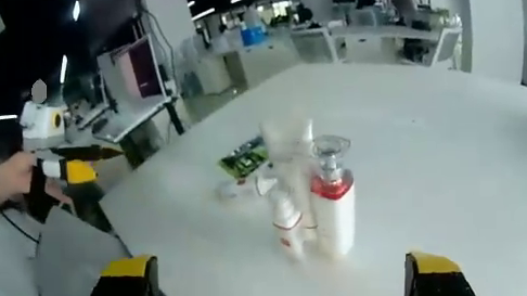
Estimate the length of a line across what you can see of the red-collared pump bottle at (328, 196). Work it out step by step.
True size ≈ 4.4 cm
Endpoints: (311, 196), (354, 196)
Size in the image = 354 - 311 = 43 px
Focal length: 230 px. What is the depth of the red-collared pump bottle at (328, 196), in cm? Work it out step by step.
Distance from the camera = focal length × true size / size in the image = 230 × 4.4 / 43 = 23.5 cm
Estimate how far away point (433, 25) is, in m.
2.182
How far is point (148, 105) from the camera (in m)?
0.709
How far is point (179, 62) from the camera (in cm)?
381.5
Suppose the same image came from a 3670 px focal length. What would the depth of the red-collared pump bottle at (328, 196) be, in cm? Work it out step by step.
Distance from the camera = focal length × true size / size in the image = 3670 × 4.4 / 43 = 375.5 cm
